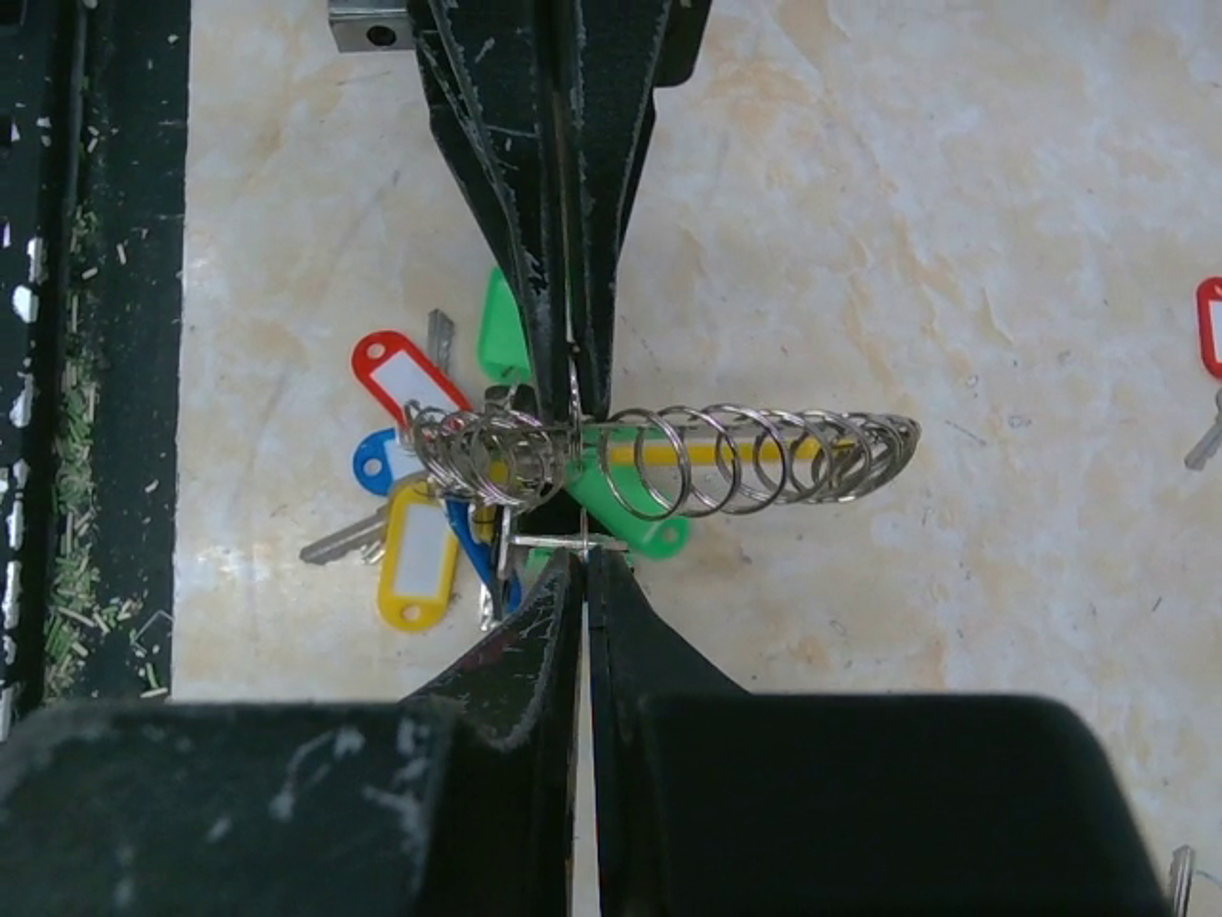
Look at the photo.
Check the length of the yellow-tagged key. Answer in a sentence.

It's about 4.3 centimetres long.

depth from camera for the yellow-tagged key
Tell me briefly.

About 24.2 centimetres.

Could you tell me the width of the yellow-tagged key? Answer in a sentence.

My estimate is 2.2 centimetres.

